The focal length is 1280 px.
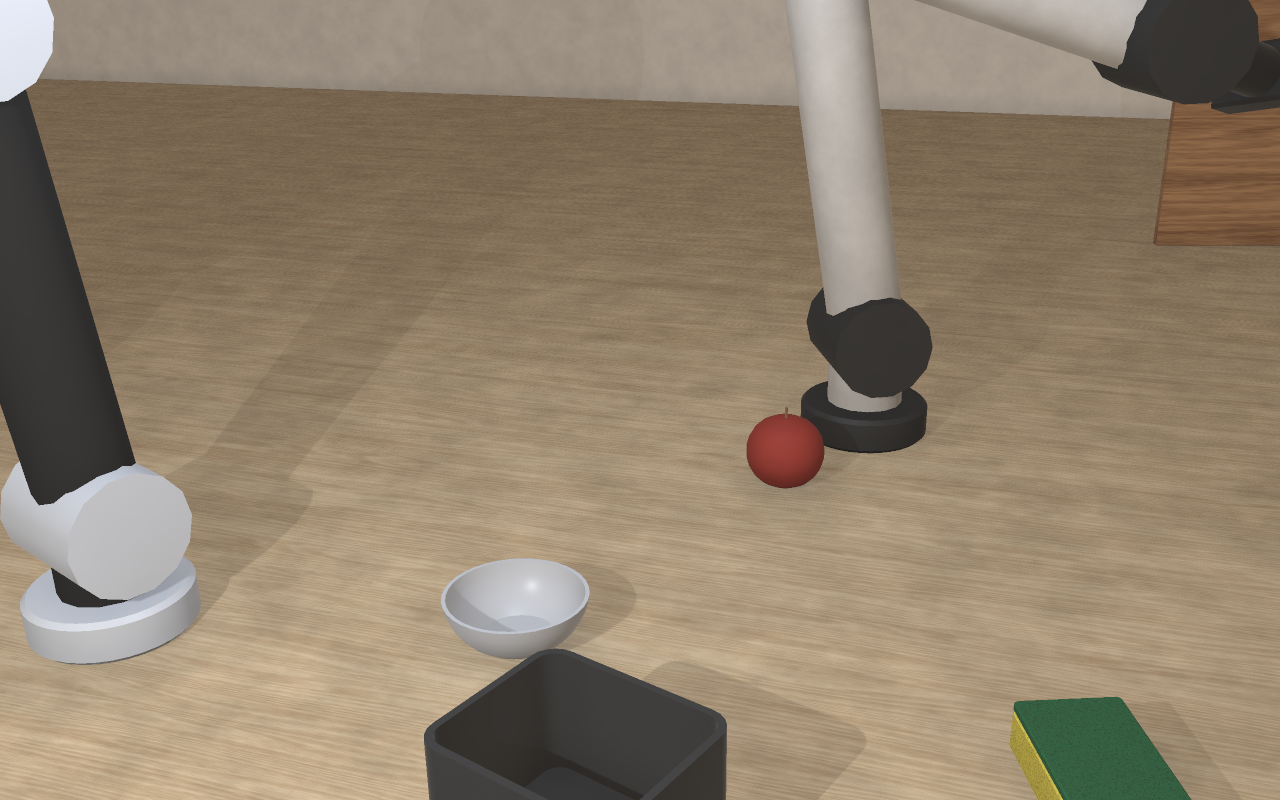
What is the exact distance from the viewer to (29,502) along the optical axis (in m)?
0.927

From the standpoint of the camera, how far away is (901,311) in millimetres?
1226

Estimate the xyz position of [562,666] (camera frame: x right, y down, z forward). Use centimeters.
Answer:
(-4.8, 16.4, 78.6)

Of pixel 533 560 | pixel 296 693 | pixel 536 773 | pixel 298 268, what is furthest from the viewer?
pixel 298 268

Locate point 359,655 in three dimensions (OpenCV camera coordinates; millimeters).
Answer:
(-207, 189, 944)

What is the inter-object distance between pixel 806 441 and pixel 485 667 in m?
0.388

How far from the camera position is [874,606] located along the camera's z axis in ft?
3.274

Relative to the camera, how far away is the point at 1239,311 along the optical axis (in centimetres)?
167.6

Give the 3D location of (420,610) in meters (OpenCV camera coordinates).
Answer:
(-0.172, 0.165, 1.002)

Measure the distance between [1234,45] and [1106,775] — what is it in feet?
2.081

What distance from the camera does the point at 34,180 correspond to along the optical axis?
2.732ft

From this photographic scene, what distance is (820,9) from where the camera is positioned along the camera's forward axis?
3.707ft

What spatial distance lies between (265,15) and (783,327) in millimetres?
2663

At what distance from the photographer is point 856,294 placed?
1.233 metres

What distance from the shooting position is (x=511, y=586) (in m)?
0.993

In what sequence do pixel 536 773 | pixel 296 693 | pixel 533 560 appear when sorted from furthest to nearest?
pixel 533 560 > pixel 296 693 > pixel 536 773

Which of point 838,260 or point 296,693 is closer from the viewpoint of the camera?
point 296,693

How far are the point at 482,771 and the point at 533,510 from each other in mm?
494

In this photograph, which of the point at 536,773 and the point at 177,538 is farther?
the point at 177,538

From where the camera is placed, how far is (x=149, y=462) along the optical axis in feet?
4.179

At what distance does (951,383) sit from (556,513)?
0.532 metres

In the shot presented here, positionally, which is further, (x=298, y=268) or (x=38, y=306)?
(x=298, y=268)

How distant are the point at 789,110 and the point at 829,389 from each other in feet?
6.914
